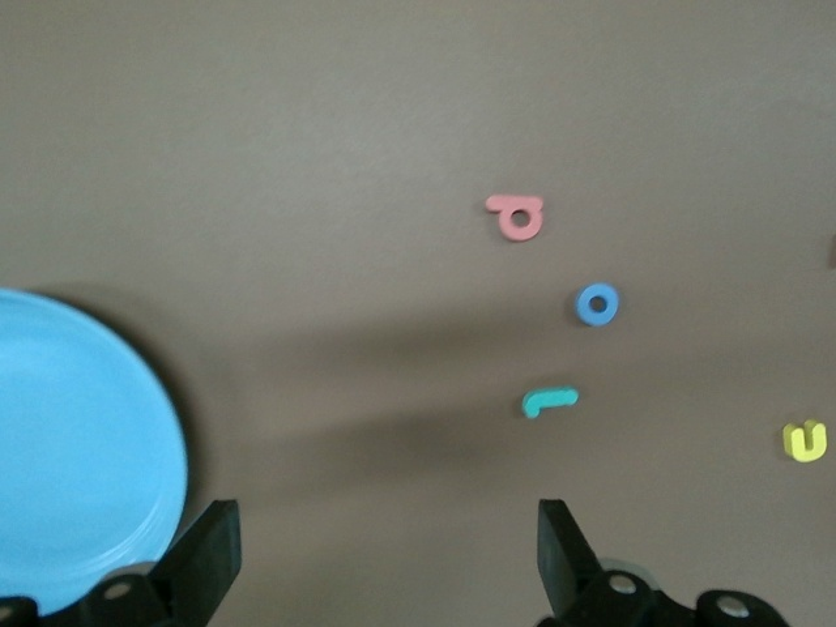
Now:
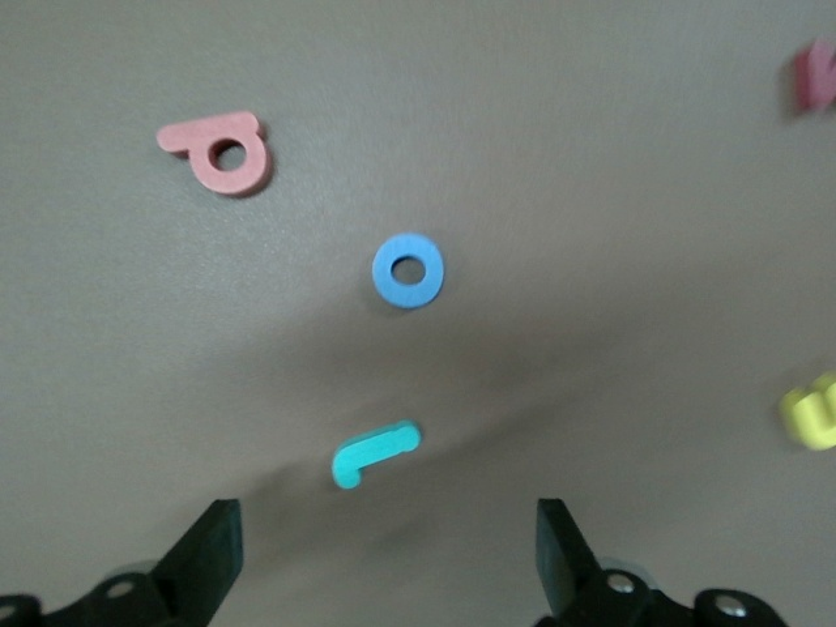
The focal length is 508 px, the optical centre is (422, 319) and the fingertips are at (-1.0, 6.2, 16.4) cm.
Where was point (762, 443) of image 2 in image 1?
[766, 453]
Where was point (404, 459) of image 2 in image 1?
[565, 410]
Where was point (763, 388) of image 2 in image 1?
[773, 419]
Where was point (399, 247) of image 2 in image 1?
[597, 290]
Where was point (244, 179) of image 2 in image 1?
[524, 234]
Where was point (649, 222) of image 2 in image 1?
[736, 307]
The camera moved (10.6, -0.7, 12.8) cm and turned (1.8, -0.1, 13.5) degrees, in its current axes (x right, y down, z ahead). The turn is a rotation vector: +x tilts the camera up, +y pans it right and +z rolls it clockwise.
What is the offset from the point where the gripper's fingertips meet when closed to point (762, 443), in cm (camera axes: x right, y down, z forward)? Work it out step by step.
In image 1: (766, 453)
Lens distortion: small
Without the rotation = (766, 453) rotated by (-1.8, 0.1, -13.5) degrees = (793, 385)
Disparity in y = 385 − 443 = -58 px
Pixels from centre = 385 − 319 = 66 px
Depth = (focal length × move down − pixels from centre × move ahead) ÷ disparity = (508 × (-0.7) − 66 × 12.8) ÷ (-58) = (-355.6 − 844.8) ÷ (-58) = -1200.4 ÷ (-58) = 20.7 cm
Right of the camera ≈ 14.0 cm
Down from the camera ≈ 5.1 cm
Offset = (right, down, depth) − fingertips = (14.0, 5.1, 20.7) − (-1.0, 6.2, 16.4) = (15.0, -1.1, 4.3) cm
Would the fingertips close on that exact spot? no
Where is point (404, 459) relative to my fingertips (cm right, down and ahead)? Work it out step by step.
In image 1: (565, 410)
Lens distortion: small
Without the rotation = (565, 410) rotated by (-1.8, 0.1, -13.5) degrees = (586, 390)
Disparity in x = 586 − 404 = 182 px
Pixels from centre = 586 − 422 = 164 px
Depth = (focal length × move right − pixels from centre × move ahead) ÷ disparity = (508 × 10.6 − 164 × 12.8) ÷ 182 = (5384.8 − 2099.2) ÷ 182 = 3285.6 ÷ 182 = 18.1 cm
Right of the camera = (x − centre x) × depth ÷ focal length = (404 − 422) × 18.1 ÷ 508 = -0.6 cm
Down from the camera = (y − centre y) × depth ÷ focal length = (459 − 319) × 18.1 ÷ 508 = 5.0 cm
Offset = (right, down, depth) − fingertips = (-0.6, 5.0, 18.1) − (-1.0, 6.2, 16.4) = (0.4, -1.2, 1.7) cm
Would the fingertips close on that exact spot? no
